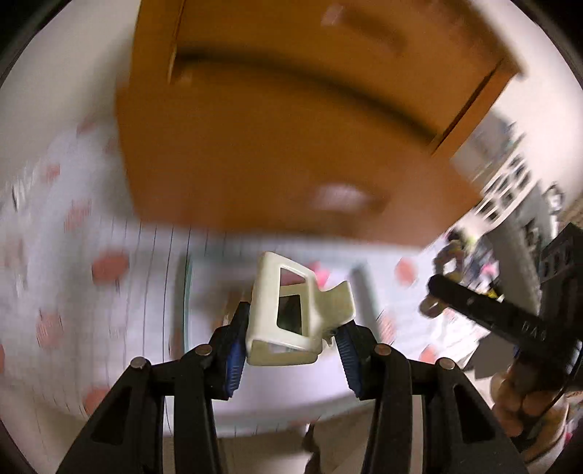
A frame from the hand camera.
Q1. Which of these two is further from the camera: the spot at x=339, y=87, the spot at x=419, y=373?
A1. the spot at x=339, y=87

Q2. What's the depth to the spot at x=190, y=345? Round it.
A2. about 0.27 meters

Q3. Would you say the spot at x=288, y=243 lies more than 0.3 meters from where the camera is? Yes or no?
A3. yes

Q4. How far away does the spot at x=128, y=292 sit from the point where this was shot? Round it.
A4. about 0.27 meters

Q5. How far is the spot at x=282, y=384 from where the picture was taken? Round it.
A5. about 0.28 meters

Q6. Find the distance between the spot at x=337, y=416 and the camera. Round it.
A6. about 0.28 meters

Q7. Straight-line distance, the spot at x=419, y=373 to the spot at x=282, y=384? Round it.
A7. about 0.27 meters

